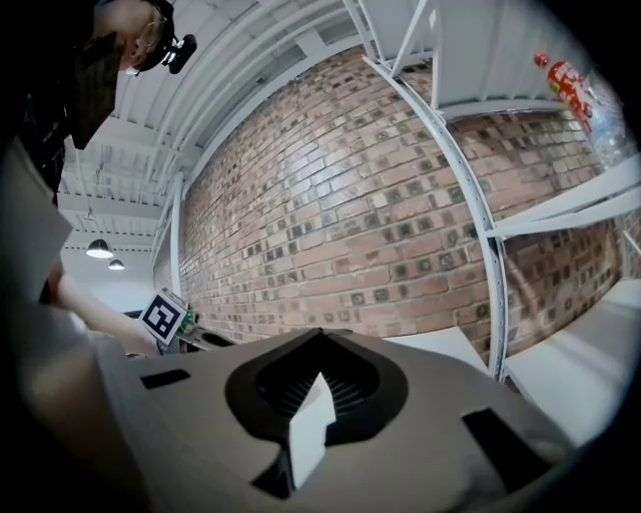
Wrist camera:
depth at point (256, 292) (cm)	74.5
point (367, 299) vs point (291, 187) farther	point (291, 187)
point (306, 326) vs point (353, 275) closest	point (353, 275)
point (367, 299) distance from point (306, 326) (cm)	28.3
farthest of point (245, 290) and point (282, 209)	point (245, 290)
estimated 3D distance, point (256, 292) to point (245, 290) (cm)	10.1
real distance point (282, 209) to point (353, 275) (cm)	42.7
